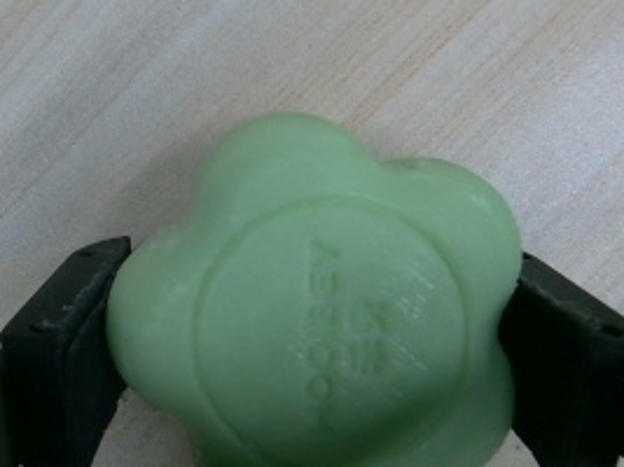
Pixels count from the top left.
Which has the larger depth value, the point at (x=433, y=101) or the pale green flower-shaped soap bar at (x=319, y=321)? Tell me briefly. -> The point at (x=433, y=101) is farther.
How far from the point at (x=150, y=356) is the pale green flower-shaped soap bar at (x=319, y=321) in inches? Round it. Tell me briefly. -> Around 1 inch, point to point.
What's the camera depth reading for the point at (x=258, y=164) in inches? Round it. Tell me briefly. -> About 3 inches from the camera.
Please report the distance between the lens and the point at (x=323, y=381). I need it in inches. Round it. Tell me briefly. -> Roughly 3 inches from the viewpoint.
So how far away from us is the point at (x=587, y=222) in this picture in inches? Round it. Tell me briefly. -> It's 4 inches away.
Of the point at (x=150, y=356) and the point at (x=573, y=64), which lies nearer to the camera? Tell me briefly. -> The closer one is the point at (x=150, y=356).
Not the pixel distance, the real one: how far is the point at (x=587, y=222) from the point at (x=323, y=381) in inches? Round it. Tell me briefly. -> My estimate is 3 inches.
